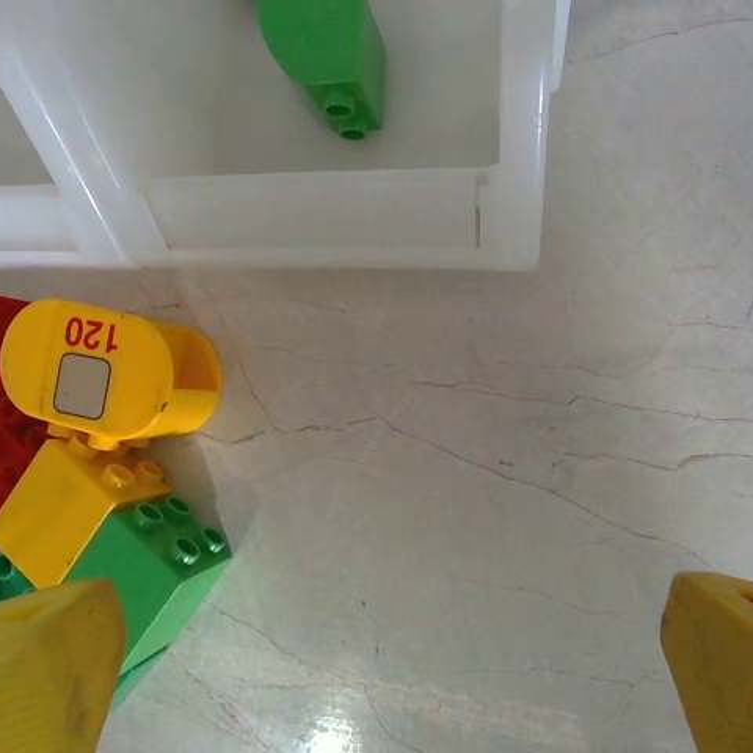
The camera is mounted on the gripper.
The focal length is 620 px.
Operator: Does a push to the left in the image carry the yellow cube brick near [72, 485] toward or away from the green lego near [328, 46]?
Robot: away from
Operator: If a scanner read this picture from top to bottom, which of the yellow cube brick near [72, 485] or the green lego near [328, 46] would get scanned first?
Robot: the green lego
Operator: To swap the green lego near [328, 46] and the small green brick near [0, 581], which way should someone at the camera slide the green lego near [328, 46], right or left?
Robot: left
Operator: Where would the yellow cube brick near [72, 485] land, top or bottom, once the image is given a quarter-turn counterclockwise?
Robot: bottom
